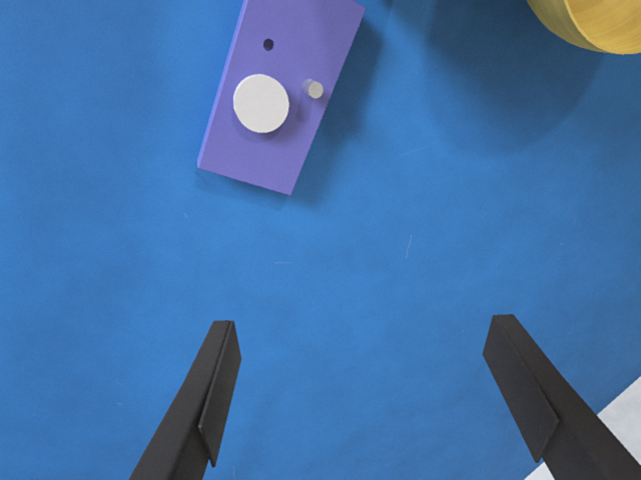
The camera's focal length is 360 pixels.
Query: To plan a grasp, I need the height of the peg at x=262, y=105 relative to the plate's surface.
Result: About 7mm.
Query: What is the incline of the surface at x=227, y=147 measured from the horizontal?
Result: About 0 deg.
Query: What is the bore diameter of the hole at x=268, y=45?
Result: About 6mm.
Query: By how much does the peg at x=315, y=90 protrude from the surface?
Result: About 15mm.
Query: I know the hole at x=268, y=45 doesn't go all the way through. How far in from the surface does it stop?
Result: About 4mm.
